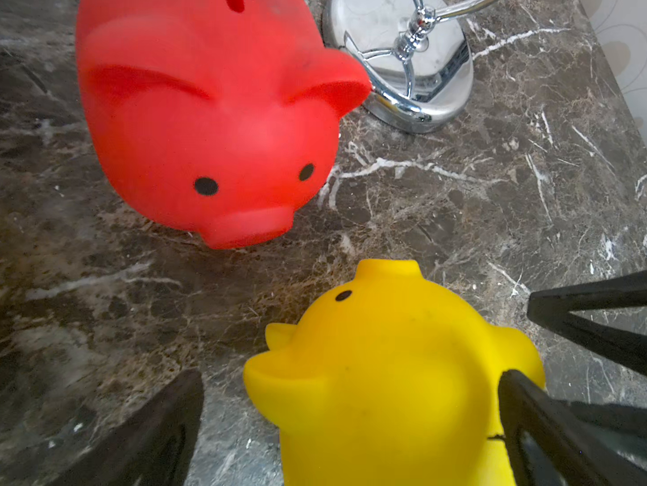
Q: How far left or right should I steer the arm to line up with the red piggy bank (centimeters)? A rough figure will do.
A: 4 to the left
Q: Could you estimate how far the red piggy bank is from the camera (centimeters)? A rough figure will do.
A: 9
